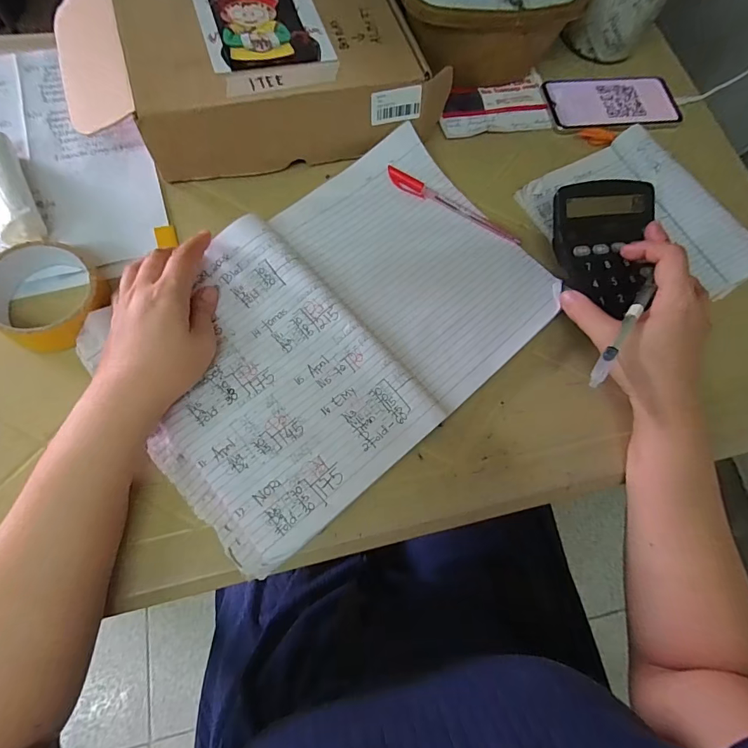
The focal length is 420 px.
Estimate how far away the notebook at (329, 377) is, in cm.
36.8
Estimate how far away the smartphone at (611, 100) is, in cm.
48.9
